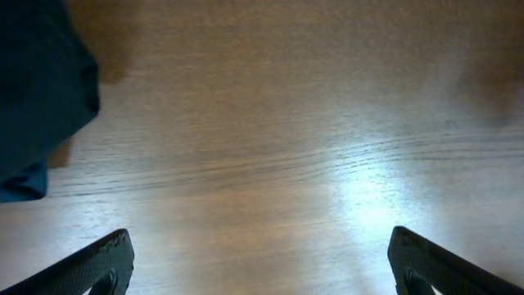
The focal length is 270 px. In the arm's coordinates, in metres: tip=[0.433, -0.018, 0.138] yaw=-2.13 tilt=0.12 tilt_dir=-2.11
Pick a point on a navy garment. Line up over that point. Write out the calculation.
Navy garment: pixel (47, 64)
Spot straight below the gripper: (241, 111)
Offset right in the image ≈ -0.121 m
Offset up in the image ≈ 0.046 m
Image right, in the arm's axes = (cos(yaw), sin(yaw)) = (cos(-2.13), sin(-2.13)) = (-0.531, -0.848)
Image up, in the arm's axes = (-sin(yaw), cos(yaw)) = (0.848, -0.531)
Move = offset right × image right + offset up × image up = -0.121 × (-0.531, -0.848) + 0.046 × (0.848, -0.531) = (0.103, 0.078) m
Goal = tip + move = (0.433, -0.018) + (0.103, 0.078) = (0.536, 0.060) m
Length of the move = √(0.103² + 0.078²) = 0.129 m
Already lined up (within 0.02 m)? 0.129 ≥ 0.02, so no
